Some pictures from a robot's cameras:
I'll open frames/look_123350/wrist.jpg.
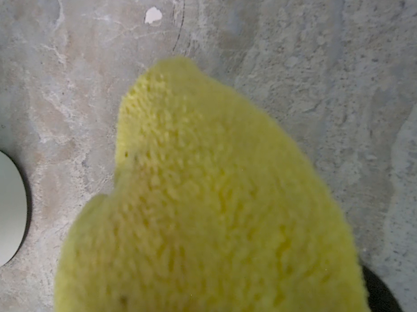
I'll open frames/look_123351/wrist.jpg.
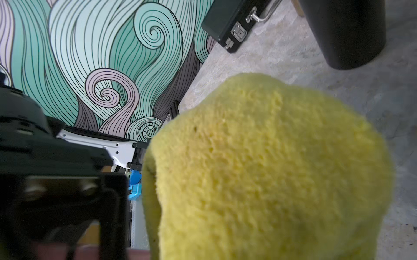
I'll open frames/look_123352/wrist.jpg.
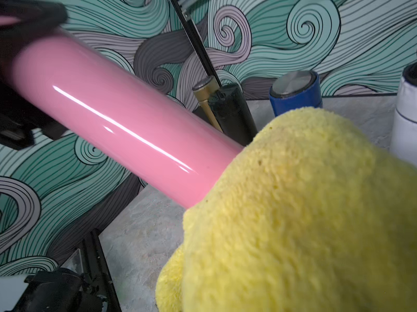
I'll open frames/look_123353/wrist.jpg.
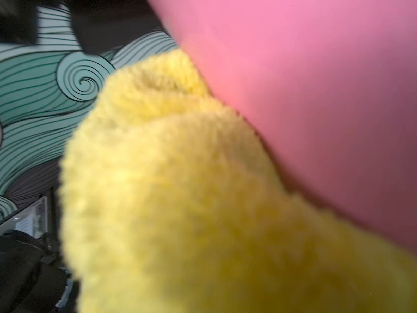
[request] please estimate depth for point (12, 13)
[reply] ~5.8 cm
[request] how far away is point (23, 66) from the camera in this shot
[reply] ~39.0 cm
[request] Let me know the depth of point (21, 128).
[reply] ~43.0 cm
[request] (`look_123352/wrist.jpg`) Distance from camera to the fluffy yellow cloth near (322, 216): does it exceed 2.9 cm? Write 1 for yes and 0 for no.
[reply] 1
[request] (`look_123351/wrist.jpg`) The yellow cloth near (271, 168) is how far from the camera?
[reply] ~4.8 cm
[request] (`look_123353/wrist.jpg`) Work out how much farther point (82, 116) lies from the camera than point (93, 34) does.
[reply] ~43.0 cm
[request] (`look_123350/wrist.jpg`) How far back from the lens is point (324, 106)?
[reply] ~12.4 cm
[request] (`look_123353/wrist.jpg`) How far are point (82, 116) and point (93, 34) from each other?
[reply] ~53.5 cm
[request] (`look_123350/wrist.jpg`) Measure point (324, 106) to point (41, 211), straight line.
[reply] ~14.3 cm
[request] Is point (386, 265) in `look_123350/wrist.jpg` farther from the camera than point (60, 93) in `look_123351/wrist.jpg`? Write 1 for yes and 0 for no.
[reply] 0
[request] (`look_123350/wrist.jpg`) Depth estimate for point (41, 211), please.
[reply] ~15.0 cm
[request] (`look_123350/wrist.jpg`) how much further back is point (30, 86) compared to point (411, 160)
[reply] ~3.5 cm
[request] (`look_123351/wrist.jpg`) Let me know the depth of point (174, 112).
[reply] ~67.3 cm
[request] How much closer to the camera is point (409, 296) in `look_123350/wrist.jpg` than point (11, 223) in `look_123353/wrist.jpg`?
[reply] 33.4 cm
